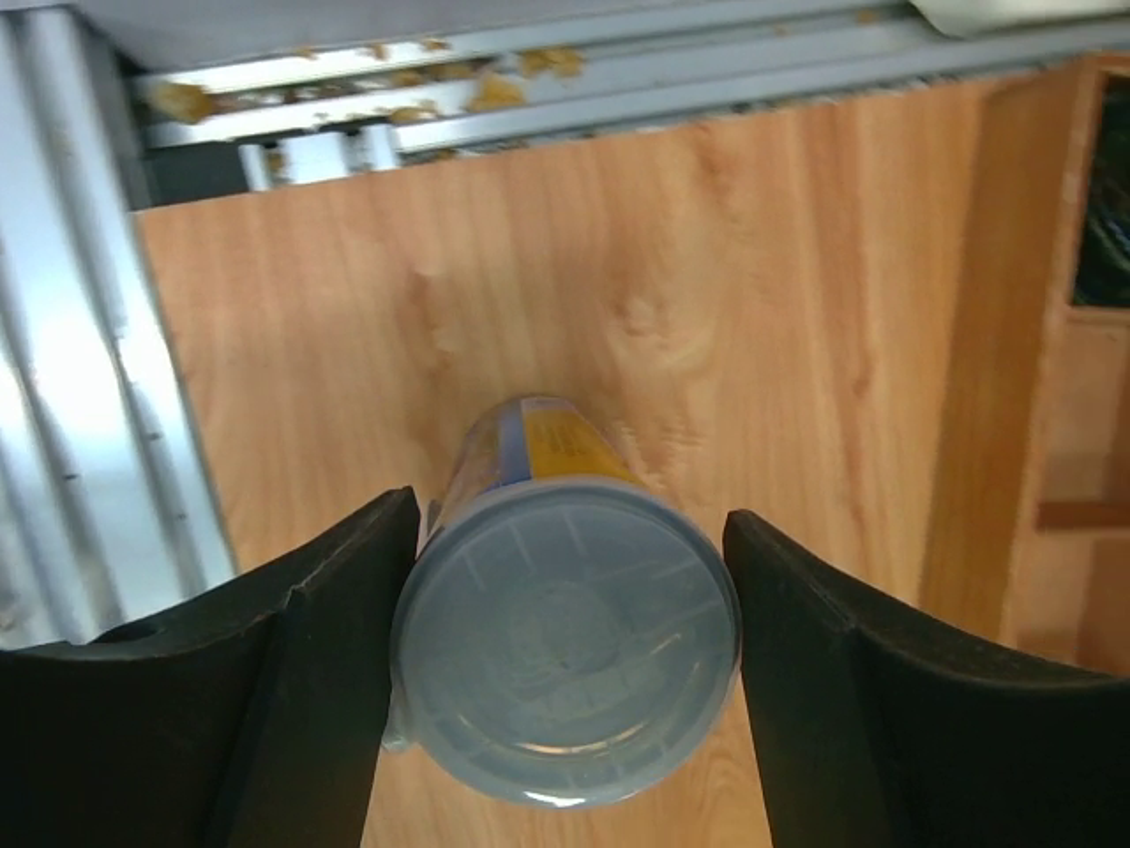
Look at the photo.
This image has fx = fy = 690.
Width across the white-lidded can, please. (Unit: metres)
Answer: 0.056
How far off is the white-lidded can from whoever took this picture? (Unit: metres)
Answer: 0.110
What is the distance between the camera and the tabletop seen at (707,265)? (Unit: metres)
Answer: 0.268
